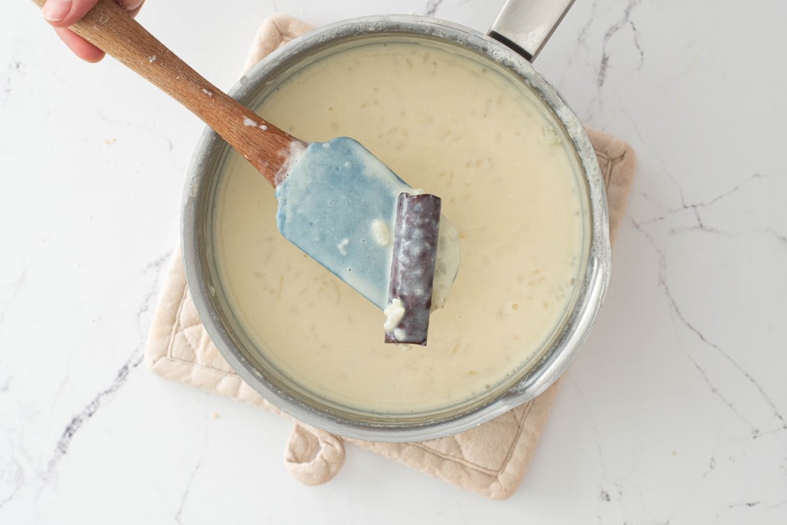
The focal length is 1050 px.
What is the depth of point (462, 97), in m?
0.452
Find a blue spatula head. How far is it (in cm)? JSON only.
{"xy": [353, 217], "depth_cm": 43.2}
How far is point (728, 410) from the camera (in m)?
0.507
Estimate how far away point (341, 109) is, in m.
0.454
